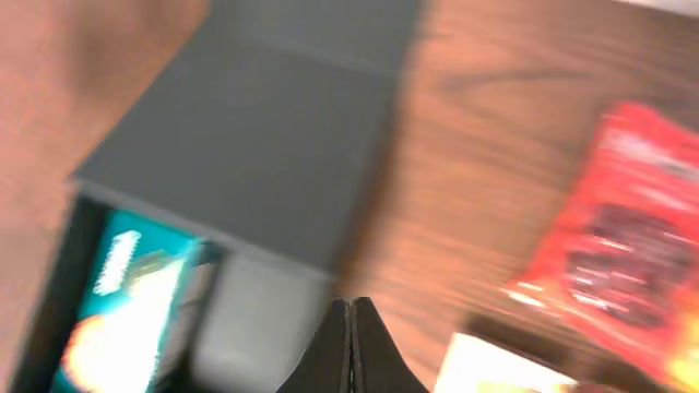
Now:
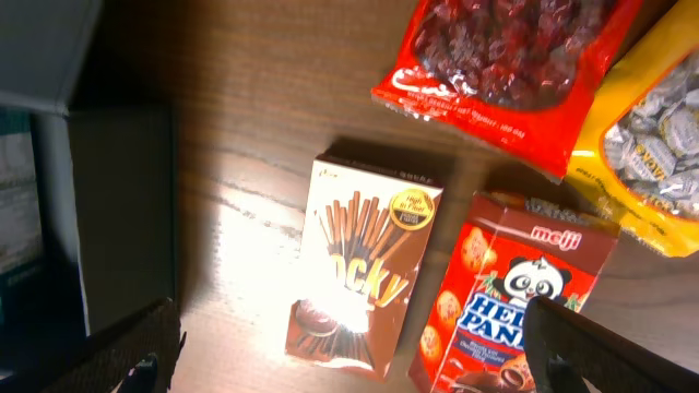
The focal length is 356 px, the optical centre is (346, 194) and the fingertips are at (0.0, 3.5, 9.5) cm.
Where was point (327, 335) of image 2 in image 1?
out of view
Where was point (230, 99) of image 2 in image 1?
[395, 270]
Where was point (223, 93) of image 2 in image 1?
[390, 264]
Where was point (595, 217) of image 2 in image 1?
out of view
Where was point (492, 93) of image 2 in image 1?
[609, 307]
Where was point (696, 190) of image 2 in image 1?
out of view
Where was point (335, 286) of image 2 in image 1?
out of view
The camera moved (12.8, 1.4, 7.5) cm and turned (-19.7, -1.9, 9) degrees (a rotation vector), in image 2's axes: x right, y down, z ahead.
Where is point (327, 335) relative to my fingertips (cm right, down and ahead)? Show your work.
In image 1: out of view, so can't triangulate
Estimated depth ≈ 24.3 cm
Right of the camera = (x − centre x) × depth ÷ focal length = (327 − 346) × 24.3 ÷ 356 = -1.3 cm
Down from the camera = (y − centre y) × depth ÷ focal length = (335 − 194) × 24.3 ÷ 356 = 9.6 cm
Offset = (right, down, depth) − fingertips = (-1.3, 9.6, 24.3) − (0.0, 3.5, 9.5) = (-1.3, 6.1, 14.8) cm
If I closed now, would that point be between the fingertips? no
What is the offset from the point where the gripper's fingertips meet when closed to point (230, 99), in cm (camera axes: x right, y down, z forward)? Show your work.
In image 1: (395, 270)
Lens distortion: small
With the camera's turn undone = (395, 270) rotated by (19.7, 1.9, -9) degrees = (408, 137)
Shift in x = 408 − 230 = 178 px
Pixels from centre = 408 − 346 = 62 px
Depth = (focal length × move right − pixels from centre × move ahead) ÷ shift = (356 × 12.8 − 62 × 7.5) ÷ 178 = (4556.8 − 465) ÷ 178 = 4091.8 ÷ 178 = 23.0 cm
Right of the camera = (x − centre x) × depth ÷ focal length = (230 − 346) × 23.0 ÷ 356 = -7.5 cm
Down from the camera = (y − centre y) × depth ÷ focal length = (99 − 194) × 23.0 ÷ 356 = -6.1 cm
Offset = (right, down, depth) − fingertips = (-7.5, -6.1, 23.0) − (0.0, 3.5, 9.5) = (-7.5, -9.6, 13.5) cm
If I closed now, would that point be between the fingertips? no
